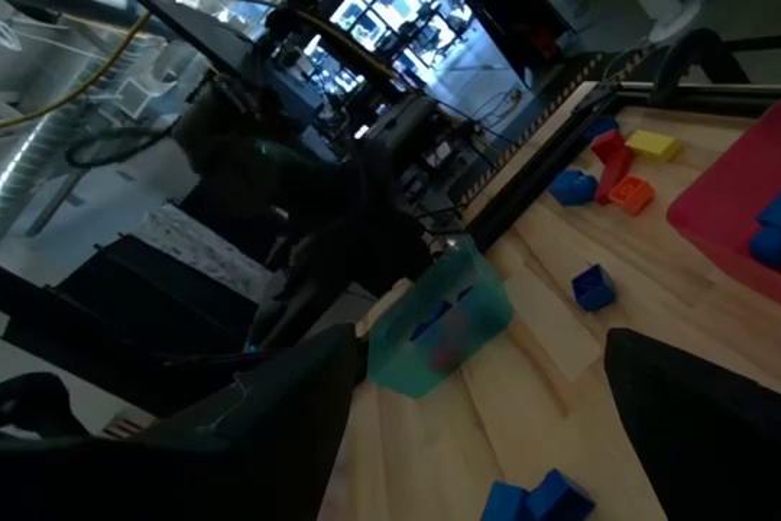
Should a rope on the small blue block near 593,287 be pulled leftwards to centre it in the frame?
Yes
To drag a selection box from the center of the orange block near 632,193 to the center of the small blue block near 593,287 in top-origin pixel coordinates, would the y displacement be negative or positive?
Positive
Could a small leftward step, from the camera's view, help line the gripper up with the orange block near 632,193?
No
